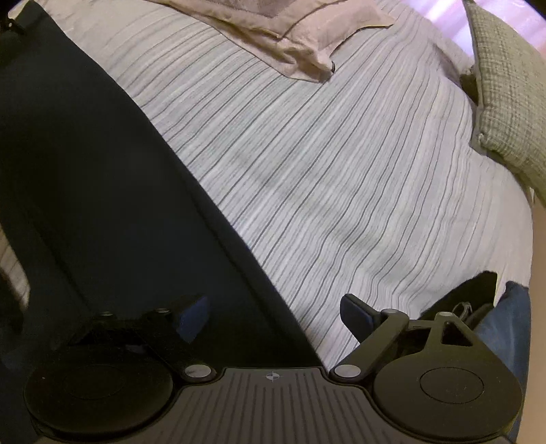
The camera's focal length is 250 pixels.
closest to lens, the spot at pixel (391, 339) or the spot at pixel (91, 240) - The spot at pixel (391, 339).
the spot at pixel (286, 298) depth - 7.9 in.
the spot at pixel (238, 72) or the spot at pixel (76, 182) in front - The spot at pixel (76, 182).
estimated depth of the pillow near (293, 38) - 7.8 in.
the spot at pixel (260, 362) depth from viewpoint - 7.0 in.
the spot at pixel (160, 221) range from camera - 7.1 in.
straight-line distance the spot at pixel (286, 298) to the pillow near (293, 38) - 10.0 in.
